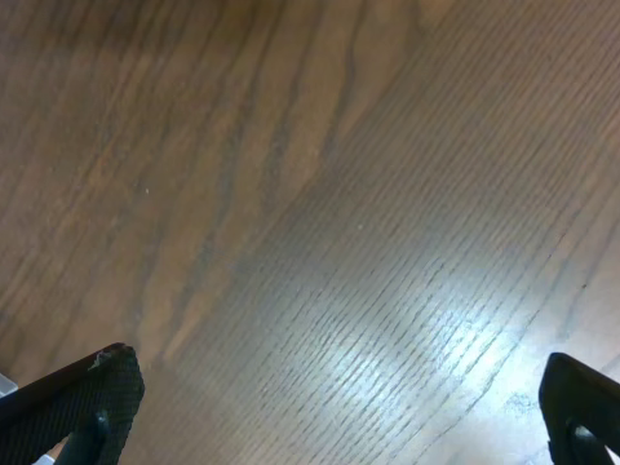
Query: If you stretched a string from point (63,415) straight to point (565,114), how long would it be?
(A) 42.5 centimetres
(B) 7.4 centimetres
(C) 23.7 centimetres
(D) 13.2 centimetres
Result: (C)
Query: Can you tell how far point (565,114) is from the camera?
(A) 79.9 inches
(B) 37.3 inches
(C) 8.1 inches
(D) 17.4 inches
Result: (C)
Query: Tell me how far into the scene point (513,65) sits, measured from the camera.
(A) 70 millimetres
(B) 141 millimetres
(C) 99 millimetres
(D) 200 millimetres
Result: (D)
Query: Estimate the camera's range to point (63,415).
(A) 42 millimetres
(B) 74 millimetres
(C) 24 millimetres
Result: (B)
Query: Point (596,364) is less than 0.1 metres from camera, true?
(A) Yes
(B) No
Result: (B)
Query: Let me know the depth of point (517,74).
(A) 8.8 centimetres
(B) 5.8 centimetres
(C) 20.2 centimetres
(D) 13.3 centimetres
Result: (C)
